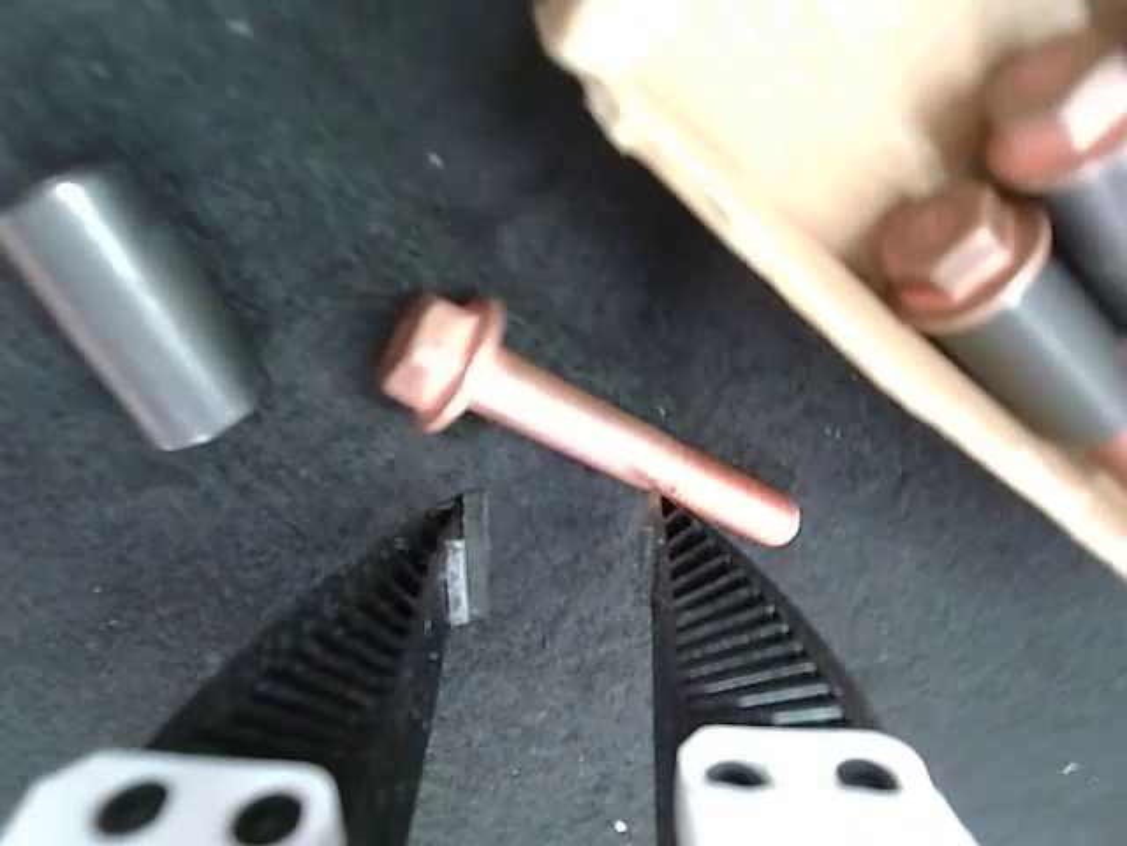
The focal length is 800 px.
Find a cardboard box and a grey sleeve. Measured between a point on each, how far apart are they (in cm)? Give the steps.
Cardboard box: pixel (793, 196), depth ≈ 11.7 cm
Grey sleeve: pixel (132, 300), depth ≈ 10.2 cm
Gap across the image ≈ 9.0 cm
Depth gap = 11.7 − 10.2 = 1.5 cm
Total distance = √(gap across the image² + depth gap²) = √(9.0² + 1.5²) = 9.1 cm
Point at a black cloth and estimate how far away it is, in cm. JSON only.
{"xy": [213, 584], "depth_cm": 13.9}
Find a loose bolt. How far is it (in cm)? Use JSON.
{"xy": [581, 415], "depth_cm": 12.3}
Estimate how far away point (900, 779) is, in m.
0.076
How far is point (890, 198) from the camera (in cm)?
11.8
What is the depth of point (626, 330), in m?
0.123
